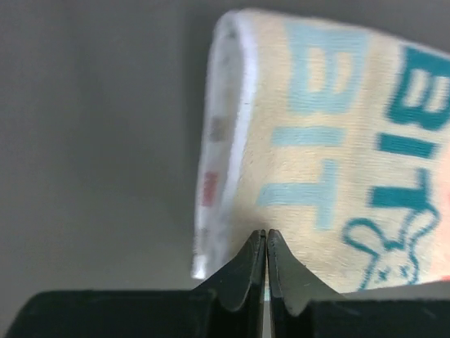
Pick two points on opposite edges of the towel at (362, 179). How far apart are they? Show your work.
Physical size ≈ 12.9 cm
Edge pixels: (352, 290), (376, 31)
Apparent size = √((376 − 352)² + (290 − 31)²) = 260 px
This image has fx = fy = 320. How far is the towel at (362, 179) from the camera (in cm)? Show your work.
Distance = focal length × physical size ÷ apparent size = 320 × 12.9 ÷ 260 = 15.9 cm
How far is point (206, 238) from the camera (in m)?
0.151
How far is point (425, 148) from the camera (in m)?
0.172
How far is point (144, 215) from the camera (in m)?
0.147
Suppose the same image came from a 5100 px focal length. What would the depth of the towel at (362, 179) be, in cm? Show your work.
Distance = focal length × physical size ÷ apparent size = 5100 × 12.9 ÷ 260 = 253.0 cm
